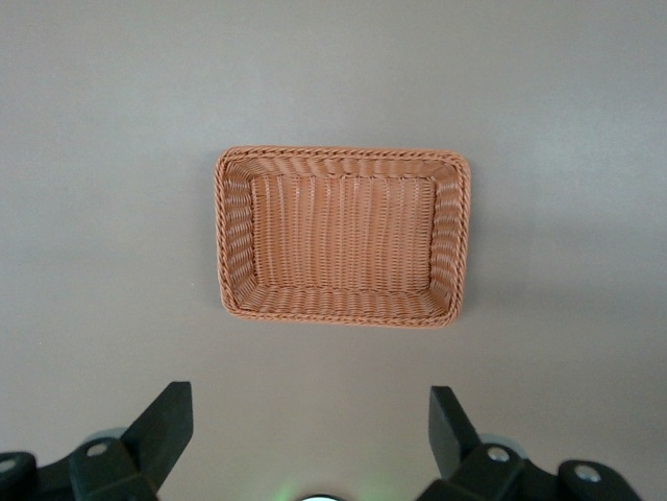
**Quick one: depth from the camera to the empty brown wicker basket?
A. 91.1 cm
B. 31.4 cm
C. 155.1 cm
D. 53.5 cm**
D. 53.5 cm

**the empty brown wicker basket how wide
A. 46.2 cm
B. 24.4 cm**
B. 24.4 cm

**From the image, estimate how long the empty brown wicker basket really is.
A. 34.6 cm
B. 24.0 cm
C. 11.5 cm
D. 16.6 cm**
A. 34.6 cm

